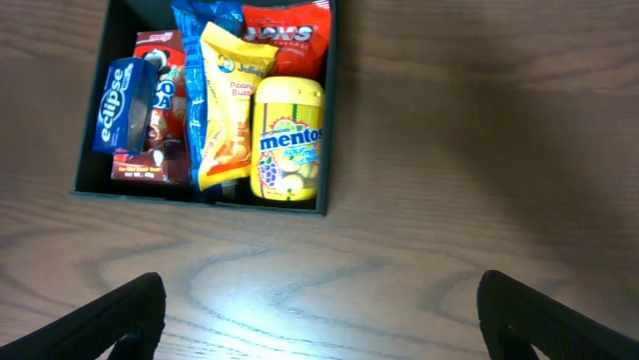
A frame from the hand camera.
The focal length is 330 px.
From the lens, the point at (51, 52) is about 35.7 cm away.
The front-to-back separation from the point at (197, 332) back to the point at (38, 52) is 5.6 cm.
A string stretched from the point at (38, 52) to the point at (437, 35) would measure 43.6 cm.
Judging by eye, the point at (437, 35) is 33.0 cm from the camera.
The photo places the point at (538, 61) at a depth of 31.8 cm.
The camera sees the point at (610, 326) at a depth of 27.9 cm.
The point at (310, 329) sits 29.6 cm from the camera.
